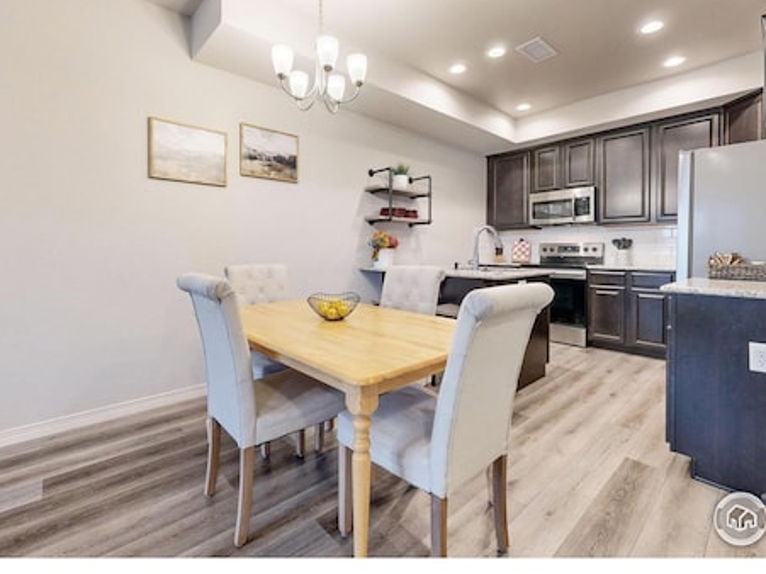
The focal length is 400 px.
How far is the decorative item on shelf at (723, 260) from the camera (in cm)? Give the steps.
Edges: (707, 261), (744, 260)
True size ≈ 20.4 cm
Size in pixels = √((744 − 707)² + (261 − 260)²) = 37 px
Distance from the camera = focal length × true size ÷ size in pixels = 400 × 20.4 ÷ 37 = 220.5 cm
